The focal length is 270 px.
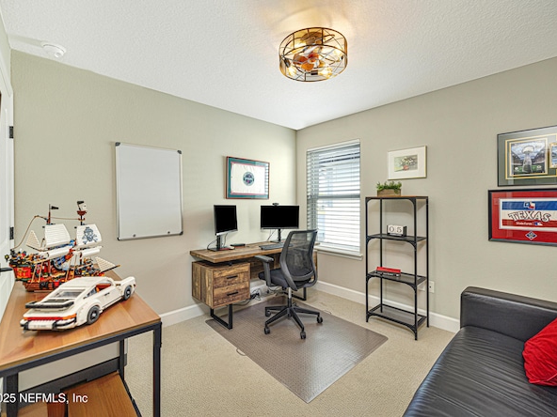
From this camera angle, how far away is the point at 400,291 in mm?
3112

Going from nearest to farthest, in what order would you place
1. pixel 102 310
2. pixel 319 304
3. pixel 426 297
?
pixel 102 310
pixel 426 297
pixel 319 304

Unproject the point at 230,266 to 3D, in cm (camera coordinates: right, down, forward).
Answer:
(-51, 61, 286)

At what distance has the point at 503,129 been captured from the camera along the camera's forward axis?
94.0 inches

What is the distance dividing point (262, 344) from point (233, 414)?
0.83 metres

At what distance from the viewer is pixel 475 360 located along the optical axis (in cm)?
147

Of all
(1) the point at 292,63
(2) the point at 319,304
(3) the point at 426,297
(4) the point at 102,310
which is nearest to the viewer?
(4) the point at 102,310

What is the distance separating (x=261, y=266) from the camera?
11.9ft

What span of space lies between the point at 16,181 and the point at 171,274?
4.94 feet

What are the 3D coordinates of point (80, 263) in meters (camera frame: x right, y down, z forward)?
(-1.06, 0.29, 1.47)

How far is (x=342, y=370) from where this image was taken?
212 centimetres

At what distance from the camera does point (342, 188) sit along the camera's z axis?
3.76m

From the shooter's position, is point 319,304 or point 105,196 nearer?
point 105,196

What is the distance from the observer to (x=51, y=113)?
225 centimetres

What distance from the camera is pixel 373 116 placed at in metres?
3.31

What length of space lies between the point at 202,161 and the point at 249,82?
1.07 metres

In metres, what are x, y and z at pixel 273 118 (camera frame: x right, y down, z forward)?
(-0.07, -1.22, 3.69)

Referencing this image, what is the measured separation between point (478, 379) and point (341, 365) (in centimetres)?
108

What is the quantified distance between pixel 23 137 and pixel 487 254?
4.06m

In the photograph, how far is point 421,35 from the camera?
1861mm

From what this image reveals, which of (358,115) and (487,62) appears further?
(358,115)

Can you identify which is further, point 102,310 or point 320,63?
point 320,63

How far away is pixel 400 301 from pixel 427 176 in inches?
56.9
